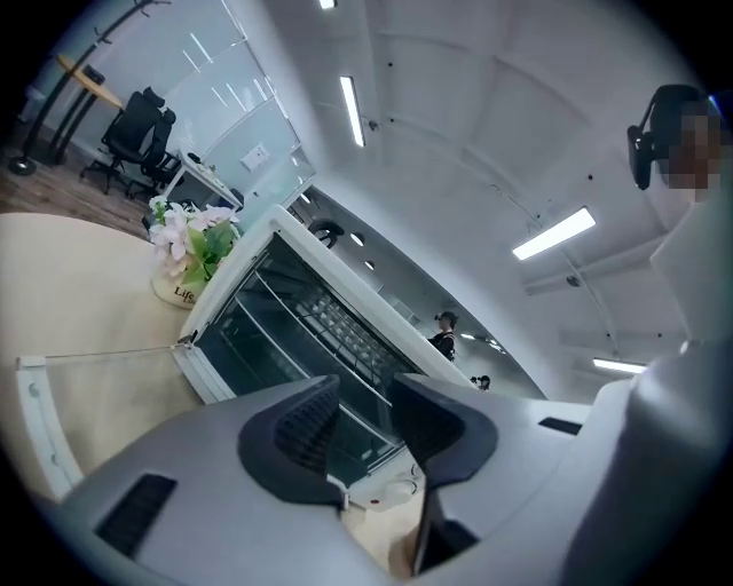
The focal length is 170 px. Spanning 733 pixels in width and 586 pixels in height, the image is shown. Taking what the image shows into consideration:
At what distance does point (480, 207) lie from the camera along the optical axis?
255.9 cm

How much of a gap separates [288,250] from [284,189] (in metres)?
4.296

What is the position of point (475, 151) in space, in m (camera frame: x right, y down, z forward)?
(1.644, -2.117, 1.923)

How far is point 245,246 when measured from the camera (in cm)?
18.9

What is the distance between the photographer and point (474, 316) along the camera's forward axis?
294.7 centimetres

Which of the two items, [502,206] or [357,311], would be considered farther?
[502,206]

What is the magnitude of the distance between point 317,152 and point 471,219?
353.2 cm

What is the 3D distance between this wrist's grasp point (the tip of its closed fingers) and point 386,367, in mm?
93

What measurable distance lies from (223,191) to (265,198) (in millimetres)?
1573

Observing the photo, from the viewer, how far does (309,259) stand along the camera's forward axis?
0.192 m

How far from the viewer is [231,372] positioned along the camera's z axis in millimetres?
207

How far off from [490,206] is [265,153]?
4138mm

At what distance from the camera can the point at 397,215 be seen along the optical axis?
338.7cm

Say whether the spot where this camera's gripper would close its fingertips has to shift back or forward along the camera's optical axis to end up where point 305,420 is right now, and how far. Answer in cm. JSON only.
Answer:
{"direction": "back", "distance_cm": 3.6}

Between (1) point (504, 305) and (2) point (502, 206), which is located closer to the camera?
(2) point (502, 206)

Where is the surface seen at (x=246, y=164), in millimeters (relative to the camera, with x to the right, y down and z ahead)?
(-2139, -2289, 2311)

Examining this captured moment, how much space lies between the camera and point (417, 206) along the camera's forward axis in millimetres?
3299

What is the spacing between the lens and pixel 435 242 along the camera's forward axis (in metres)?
3.232

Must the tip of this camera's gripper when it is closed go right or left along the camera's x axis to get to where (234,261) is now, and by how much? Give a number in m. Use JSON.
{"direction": "left", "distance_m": 0.177}

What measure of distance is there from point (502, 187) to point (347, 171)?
3.359 m

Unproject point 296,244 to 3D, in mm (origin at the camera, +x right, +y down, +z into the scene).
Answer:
(-83, -56, 193)

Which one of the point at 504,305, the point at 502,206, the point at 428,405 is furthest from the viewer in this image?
the point at 504,305

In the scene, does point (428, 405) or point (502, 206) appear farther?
point (502, 206)

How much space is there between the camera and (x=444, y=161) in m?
2.432

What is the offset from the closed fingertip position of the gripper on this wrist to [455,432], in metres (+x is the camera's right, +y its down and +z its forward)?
(0.029, 0.005, -0.054)

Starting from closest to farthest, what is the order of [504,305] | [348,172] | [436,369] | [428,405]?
[428,405] → [436,369] → [504,305] → [348,172]

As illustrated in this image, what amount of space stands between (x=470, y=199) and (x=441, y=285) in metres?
1.659
